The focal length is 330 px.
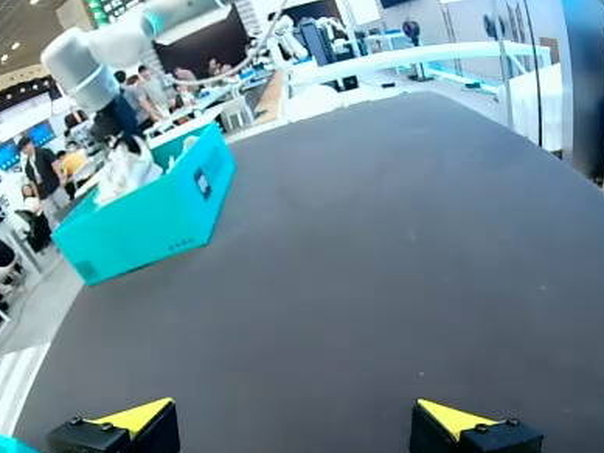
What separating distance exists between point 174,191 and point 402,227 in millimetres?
339

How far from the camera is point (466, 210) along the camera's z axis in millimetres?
406

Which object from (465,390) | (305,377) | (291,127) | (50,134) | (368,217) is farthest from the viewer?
(50,134)

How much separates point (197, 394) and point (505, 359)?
0.292 metres

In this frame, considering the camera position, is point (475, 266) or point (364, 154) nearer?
point (475, 266)

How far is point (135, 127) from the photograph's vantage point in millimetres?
670

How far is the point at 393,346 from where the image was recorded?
0.272 meters

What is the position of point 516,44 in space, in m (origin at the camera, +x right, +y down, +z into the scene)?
(1.689, -1.559, 1.927)

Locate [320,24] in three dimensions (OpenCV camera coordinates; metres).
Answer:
(0.216, -2.333, 3.232)

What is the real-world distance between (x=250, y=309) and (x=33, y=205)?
17.568 ft

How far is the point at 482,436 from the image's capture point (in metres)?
0.060

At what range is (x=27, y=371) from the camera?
170.6cm

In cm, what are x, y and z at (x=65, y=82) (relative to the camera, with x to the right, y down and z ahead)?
(-46.0, -31.2, 48.7)

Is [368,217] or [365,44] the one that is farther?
[365,44]

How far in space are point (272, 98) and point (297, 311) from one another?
141.77 inches

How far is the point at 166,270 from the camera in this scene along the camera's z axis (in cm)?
51.0

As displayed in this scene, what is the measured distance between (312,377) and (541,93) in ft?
6.765

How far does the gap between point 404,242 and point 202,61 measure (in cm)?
717.4

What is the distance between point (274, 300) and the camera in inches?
14.68

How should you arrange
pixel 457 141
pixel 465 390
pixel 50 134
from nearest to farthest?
pixel 465 390, pixel 457 141, pixel 50 134

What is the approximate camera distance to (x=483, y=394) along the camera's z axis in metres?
0.203

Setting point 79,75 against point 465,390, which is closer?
point 465,390

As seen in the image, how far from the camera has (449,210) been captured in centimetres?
41.7
